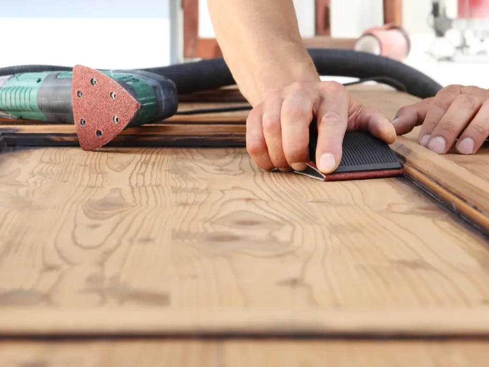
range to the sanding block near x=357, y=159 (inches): 32.5
